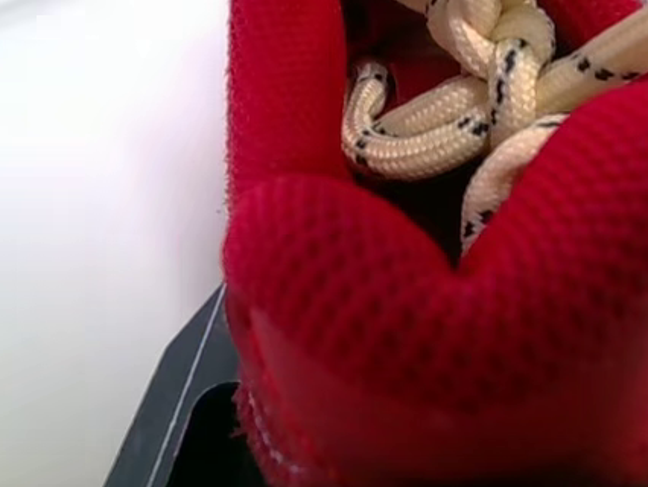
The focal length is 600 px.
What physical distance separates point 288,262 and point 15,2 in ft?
0.583

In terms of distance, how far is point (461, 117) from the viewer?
67 mm

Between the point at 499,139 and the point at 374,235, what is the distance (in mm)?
19

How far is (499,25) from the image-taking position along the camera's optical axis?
6.6 cm

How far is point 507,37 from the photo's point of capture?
65 millimetres

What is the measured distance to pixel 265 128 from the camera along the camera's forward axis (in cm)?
6.2

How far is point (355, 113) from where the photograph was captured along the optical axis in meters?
0.074

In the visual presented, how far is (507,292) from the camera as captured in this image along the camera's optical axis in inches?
2.07

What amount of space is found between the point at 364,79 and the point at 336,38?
11 mm

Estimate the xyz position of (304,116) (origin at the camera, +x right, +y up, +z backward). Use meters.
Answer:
(-0.002, 0.013, -0.063)

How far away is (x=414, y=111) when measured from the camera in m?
0.071

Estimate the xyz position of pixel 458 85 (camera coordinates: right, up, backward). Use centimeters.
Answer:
(1.6, 1.8, -6.8)

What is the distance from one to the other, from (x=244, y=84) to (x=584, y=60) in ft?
0.120

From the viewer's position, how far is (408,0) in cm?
7.2

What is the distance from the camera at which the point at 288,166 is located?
0.061 meters

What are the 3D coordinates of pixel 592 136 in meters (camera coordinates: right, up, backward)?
(0.025, 0.010, -0.052)

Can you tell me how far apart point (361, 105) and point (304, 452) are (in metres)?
0.041

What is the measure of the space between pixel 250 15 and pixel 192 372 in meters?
0.041
